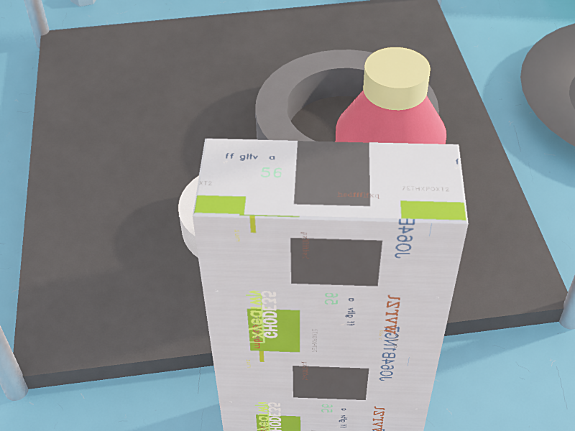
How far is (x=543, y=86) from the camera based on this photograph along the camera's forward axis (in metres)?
0.589

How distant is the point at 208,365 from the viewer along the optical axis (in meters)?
0.456

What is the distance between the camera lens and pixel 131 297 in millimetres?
473

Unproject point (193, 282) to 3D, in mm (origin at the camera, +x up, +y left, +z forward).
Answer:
(-38, 52, 479)

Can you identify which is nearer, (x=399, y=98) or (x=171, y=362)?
(x=399, y=98)

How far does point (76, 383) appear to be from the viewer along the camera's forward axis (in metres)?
0.451

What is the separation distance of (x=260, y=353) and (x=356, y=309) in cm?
4.9

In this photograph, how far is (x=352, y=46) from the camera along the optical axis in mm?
620

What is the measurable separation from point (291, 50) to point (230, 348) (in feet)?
1.073

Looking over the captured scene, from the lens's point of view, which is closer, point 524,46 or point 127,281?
point 127,281

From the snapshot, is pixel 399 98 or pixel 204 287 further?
pixel 399 98

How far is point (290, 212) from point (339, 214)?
16 mm

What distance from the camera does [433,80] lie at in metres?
0.594

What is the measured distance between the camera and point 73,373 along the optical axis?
17.49 inches

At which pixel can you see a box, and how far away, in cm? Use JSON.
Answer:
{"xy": [328, 279], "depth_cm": 30.4}

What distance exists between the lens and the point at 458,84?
23.24 inches

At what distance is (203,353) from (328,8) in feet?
1.036

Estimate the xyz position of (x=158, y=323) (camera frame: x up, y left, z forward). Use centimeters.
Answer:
(-5.8, 6.9, 46.1)
